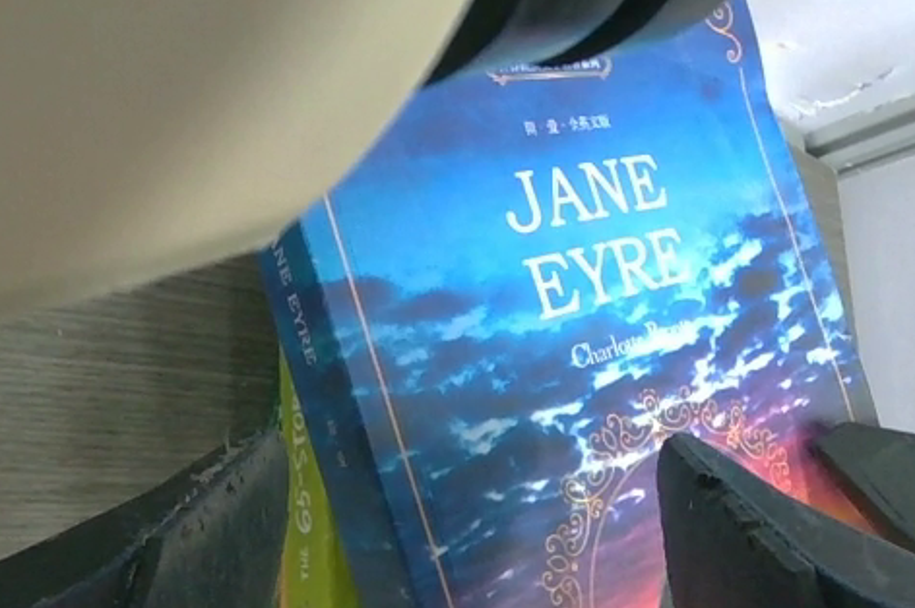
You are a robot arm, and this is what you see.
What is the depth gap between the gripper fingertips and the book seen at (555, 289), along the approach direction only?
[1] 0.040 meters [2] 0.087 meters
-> 1
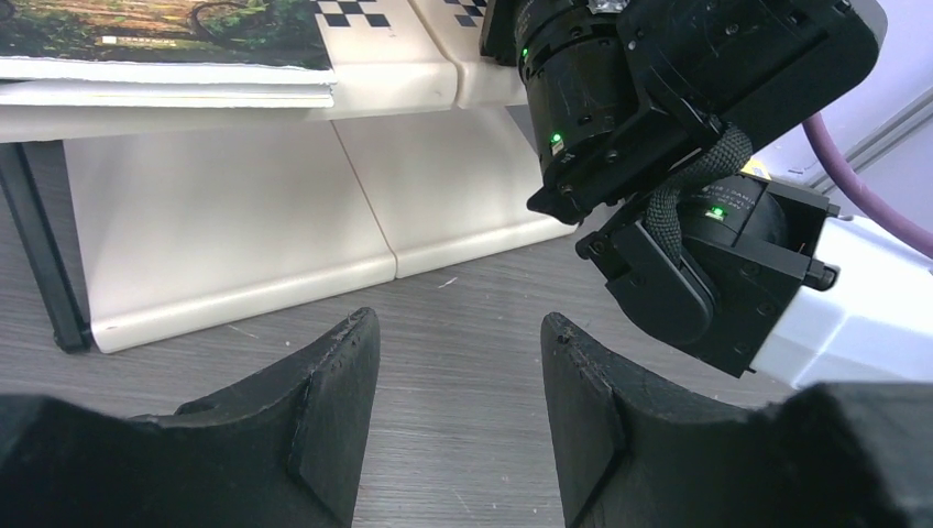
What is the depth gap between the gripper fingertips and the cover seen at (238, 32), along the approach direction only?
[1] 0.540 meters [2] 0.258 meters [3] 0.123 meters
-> 3
